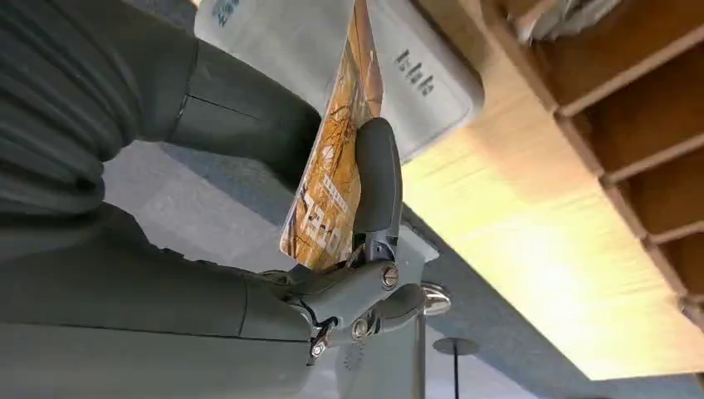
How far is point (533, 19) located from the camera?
102 mm

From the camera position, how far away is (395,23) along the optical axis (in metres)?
0.144

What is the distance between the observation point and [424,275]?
5.493ft

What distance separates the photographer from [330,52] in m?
0.159

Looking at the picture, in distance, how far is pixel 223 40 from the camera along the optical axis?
166 mm

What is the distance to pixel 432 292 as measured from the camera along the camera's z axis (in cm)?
175.3

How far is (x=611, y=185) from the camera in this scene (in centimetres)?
11.2

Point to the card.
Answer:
[331, 159]
